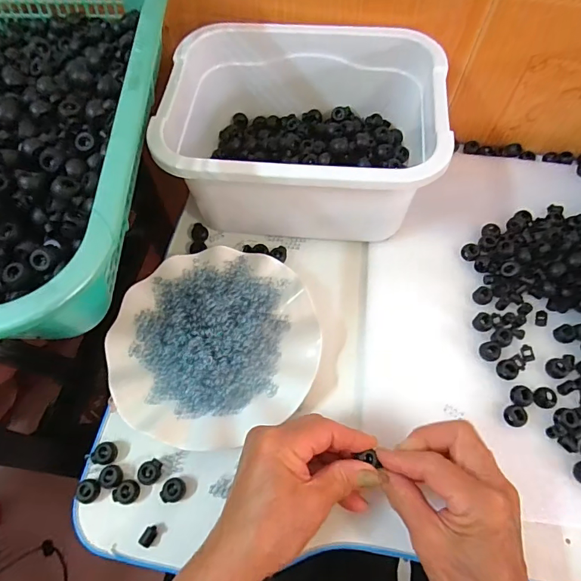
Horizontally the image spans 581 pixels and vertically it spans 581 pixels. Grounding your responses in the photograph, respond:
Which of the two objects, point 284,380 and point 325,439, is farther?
point 284,380

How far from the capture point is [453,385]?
1.256ft

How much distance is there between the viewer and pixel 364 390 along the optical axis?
38.2 centimetres

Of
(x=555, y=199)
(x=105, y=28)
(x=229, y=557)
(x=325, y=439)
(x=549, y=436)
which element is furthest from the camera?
(x=555, y=199)

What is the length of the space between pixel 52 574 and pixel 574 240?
1.089m

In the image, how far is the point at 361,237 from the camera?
0.448 m

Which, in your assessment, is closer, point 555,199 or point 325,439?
point 325,439

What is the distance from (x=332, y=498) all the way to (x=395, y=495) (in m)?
0.050

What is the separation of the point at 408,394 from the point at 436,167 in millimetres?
193

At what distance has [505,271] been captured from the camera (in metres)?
0.415

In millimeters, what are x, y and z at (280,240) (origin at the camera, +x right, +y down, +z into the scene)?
(-10, -54, 461)

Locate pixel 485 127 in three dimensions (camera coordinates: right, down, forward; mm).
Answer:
(228, -190, 505)

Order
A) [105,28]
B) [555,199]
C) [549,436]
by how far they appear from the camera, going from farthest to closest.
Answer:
[555,199]
[105,28]
[549,436]

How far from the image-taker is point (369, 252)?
17.56 inches

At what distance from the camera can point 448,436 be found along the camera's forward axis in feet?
1.022

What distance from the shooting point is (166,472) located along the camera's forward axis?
353 millimetres

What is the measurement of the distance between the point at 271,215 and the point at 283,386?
0.172 meters

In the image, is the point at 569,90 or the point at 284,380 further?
the point at 569,90

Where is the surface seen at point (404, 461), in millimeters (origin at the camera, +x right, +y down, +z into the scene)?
(81, 122, 308)

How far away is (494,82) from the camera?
0.460m

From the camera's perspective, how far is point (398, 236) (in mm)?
451

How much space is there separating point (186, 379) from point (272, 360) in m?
0.076

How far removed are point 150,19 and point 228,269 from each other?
209mm
